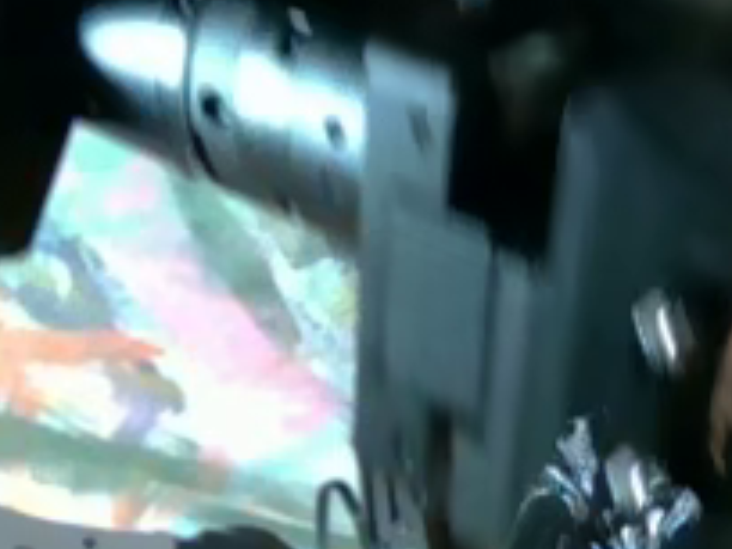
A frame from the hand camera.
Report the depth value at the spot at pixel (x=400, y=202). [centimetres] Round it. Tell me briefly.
The spot at pixel (x=400, y=202) lies at roughly 14 centimetres from the camera.

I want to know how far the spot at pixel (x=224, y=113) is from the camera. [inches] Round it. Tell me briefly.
The depth of the spot at pixel (x=224, y=113) is 7 inches.

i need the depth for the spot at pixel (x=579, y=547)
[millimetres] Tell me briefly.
The z-distance from the camera to the spot at pixel (x=579, y=547) is 82 millimetres.

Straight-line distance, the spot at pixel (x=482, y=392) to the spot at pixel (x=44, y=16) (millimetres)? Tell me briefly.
The spot at pixel (x=482, y=392) and the spot at pixel (x=44, y=16) are 112 millimetres apart.

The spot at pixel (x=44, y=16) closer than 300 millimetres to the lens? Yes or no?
Yes

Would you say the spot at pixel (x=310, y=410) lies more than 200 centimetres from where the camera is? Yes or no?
No

